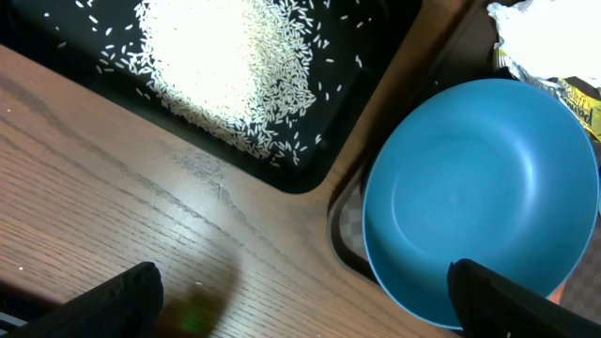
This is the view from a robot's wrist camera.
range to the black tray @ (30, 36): 22.2 cm
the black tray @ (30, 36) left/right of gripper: left
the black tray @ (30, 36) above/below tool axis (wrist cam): 6.3 cm up
